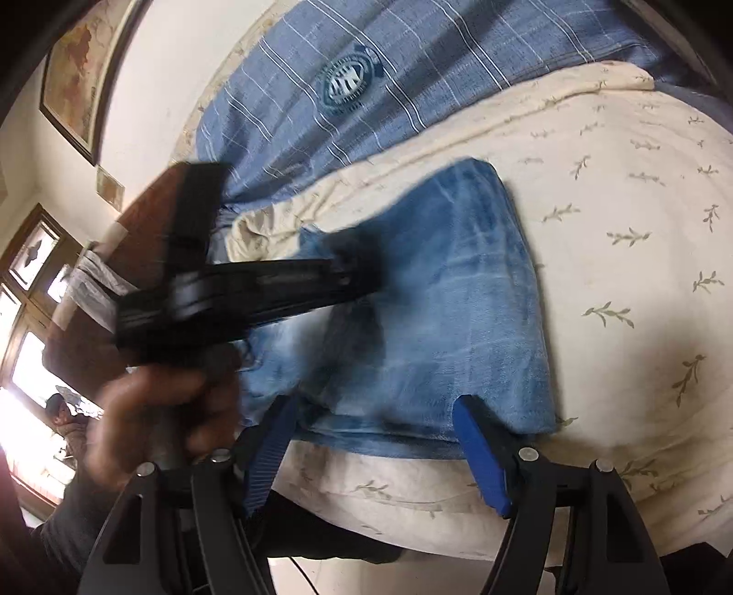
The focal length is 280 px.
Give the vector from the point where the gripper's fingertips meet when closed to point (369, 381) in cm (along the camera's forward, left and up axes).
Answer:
(3.9, 0.2, 0.0)

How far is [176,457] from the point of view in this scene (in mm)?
111

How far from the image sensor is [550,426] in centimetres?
9.2

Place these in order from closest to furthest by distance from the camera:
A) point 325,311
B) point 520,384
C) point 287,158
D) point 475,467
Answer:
point 475,467
point 520,384
point 325,311
point 287,158

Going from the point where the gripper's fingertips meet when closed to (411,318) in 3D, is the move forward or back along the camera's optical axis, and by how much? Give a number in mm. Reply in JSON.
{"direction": "forward", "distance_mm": 43}

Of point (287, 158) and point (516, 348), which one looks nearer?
point (516, 348)

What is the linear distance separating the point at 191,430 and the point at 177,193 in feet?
0.423

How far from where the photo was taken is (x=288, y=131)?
47.3 centimetres

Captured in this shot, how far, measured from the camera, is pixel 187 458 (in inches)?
4.57

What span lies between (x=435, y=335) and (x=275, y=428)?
0.097m

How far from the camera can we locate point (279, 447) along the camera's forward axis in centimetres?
9.7

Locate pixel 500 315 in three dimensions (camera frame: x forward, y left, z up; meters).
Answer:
(0.128, -0.064, 0.003)

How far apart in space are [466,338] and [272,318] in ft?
0.315

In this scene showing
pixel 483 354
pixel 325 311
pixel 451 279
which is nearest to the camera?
pixel 483 354

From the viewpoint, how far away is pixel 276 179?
541 mm

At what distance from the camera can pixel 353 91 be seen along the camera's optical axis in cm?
36.8

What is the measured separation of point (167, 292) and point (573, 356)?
0.188 metres

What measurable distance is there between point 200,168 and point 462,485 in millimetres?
223

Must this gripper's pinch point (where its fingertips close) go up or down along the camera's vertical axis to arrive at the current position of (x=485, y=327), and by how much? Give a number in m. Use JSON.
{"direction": "up", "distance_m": 0.034}

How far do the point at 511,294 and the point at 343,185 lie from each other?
42.6 centimetres

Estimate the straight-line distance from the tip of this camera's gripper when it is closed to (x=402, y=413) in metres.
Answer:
0.022

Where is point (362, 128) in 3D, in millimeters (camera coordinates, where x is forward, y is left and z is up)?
(411, 15, 338)

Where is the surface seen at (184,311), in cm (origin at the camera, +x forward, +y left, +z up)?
(10.2, 8.0, 0.4)

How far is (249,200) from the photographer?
61.3 cm

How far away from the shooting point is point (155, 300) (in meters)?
0.099

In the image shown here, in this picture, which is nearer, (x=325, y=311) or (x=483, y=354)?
(x=483, y=354)

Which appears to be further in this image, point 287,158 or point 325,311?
point 287,158
